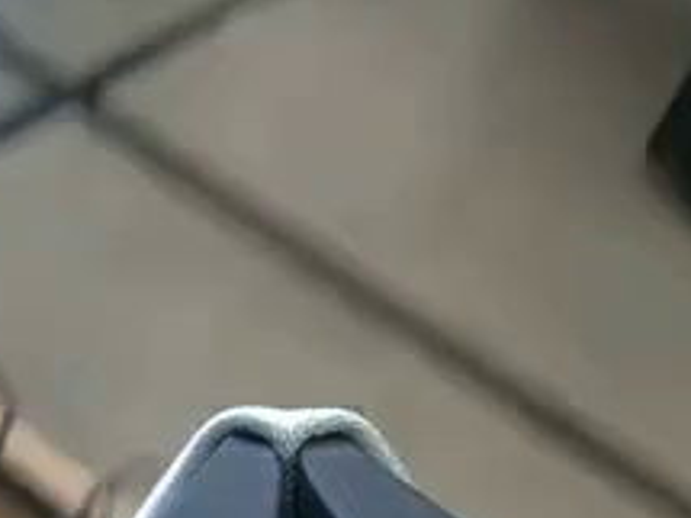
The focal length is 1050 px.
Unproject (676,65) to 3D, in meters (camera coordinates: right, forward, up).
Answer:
(0.825, 2.818, 0.485)

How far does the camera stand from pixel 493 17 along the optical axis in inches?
109.67

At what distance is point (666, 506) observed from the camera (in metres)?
1.816

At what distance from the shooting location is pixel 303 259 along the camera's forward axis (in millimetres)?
1999

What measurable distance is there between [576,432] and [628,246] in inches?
21.53

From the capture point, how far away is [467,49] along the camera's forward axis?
2.660 meters

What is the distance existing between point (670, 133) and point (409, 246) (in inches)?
27.72

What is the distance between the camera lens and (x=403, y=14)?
2.702 metres

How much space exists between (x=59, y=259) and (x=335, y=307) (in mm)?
509

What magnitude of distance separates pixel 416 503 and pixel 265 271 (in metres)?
1.872

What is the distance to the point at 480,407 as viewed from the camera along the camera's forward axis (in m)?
1.859

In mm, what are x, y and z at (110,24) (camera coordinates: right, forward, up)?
(-542, 2381, 538)

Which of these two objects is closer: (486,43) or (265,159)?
(265,159)

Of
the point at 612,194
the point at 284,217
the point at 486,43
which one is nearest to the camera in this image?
the point at 284,217

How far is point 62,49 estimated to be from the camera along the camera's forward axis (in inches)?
89.43

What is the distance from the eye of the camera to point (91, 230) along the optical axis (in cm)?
191.5

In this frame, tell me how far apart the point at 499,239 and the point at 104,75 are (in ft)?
2.976

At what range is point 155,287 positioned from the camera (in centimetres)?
185.6

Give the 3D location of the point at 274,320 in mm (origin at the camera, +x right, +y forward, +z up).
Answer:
(-131, 1873, -110)

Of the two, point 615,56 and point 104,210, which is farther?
point 615,56

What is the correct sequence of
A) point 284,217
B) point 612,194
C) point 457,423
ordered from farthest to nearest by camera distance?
point 612,194 → point 284,217 → point 457,423

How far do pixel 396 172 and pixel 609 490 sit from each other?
0.801 m
